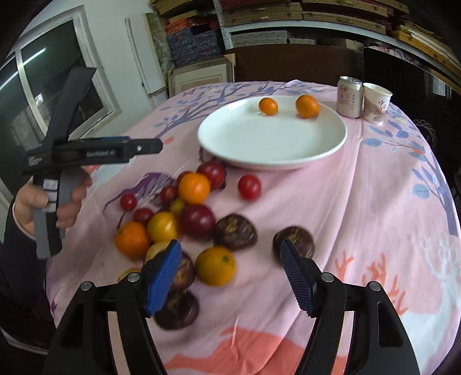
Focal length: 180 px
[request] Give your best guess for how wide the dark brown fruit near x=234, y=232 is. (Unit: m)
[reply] around 0.041 m
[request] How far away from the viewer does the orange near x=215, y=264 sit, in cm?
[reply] around 13.7 cm
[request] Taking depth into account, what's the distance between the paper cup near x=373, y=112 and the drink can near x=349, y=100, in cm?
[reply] around 6.2 cm
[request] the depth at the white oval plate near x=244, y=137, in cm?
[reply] around 30.4 cm
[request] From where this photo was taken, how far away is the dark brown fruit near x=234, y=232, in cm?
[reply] around 16.8 cm
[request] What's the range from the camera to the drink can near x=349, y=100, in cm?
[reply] around 27.9 cm
